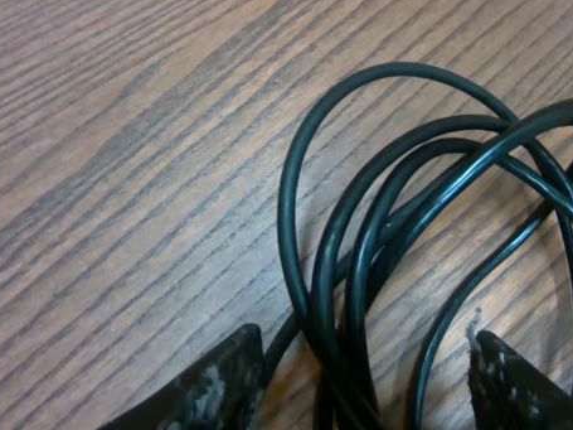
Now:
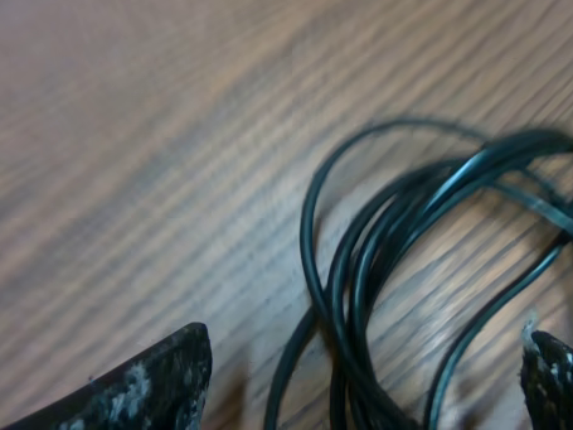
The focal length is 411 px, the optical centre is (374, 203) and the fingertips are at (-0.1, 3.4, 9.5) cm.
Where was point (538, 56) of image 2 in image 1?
[539, 24]
